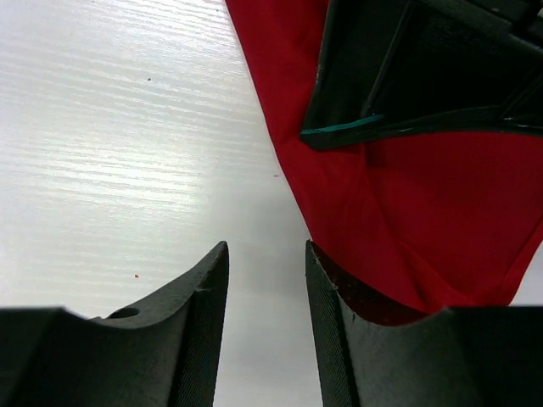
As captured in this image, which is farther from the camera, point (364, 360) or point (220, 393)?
point (220, 393)

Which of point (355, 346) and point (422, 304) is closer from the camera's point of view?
point (355, 346)

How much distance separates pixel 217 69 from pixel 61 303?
0.156 m

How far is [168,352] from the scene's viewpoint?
0.064 metres

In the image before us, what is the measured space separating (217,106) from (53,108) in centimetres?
8.1

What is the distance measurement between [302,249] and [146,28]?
0.458 feet

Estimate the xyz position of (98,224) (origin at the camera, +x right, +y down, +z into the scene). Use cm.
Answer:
(-9.3, 1.1, 17.9)

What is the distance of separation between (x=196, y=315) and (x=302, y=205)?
0.107 m

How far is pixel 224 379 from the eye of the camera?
0.680 ft

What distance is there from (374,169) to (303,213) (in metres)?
0.047

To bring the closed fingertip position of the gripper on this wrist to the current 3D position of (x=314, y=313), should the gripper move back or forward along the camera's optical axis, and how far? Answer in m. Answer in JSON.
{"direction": "back", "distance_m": 0.025}

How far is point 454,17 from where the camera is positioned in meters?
0.084

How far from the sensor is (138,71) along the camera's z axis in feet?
0.534

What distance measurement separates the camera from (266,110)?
0.170 m

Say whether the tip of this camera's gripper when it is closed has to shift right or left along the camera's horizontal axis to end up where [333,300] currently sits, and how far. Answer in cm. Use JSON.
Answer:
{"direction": "right", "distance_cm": 1.9}

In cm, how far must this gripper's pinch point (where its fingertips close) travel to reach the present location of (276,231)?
3.9

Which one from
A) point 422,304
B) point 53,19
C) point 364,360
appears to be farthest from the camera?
point 422,304

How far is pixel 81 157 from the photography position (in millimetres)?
170

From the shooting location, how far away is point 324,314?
0.332 ft

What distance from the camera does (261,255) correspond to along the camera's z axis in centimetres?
19.0

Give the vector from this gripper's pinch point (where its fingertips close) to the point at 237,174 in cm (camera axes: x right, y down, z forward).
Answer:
(-1.6, -3.7, 2.9)

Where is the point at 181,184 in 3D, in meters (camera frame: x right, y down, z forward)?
(-0.047, -0.011, 0.177)

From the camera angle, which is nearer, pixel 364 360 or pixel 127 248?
pixel 364 360

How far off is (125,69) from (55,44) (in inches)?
1.33

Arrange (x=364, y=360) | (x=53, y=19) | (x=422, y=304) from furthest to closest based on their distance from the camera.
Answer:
(x=422, y=304) > (x=53, y=19) > (x=364, y=360)

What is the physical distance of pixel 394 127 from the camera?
122mm

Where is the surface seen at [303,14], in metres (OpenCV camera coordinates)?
(0.016, -0.092, 0.159)
